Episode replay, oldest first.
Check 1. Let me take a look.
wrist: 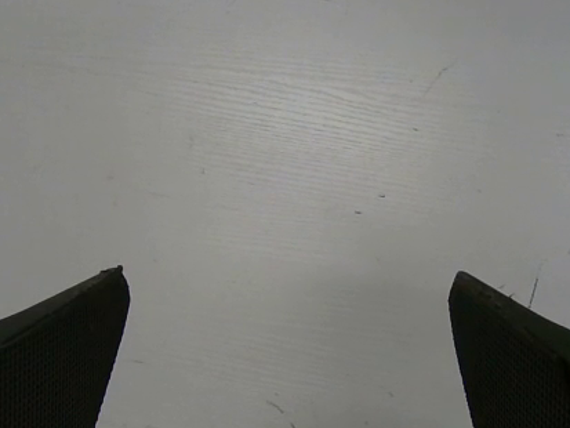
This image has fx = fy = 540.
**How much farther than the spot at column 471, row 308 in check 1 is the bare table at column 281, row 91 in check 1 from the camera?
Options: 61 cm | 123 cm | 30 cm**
30 cm

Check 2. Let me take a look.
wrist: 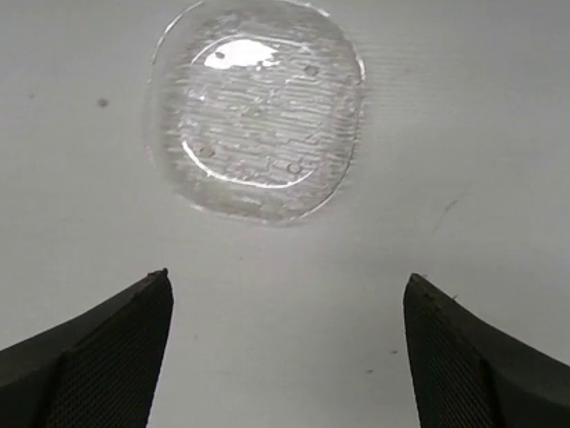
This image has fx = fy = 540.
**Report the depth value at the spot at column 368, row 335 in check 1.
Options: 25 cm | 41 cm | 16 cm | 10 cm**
41 cm

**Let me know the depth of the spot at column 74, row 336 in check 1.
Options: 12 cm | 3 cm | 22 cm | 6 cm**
12 cm

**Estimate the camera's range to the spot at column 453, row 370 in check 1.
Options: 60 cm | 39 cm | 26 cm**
39 cm

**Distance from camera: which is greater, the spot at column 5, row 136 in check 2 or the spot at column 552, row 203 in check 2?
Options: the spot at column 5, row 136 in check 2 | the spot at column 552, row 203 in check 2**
the spot at column 5, row 136 in check 2

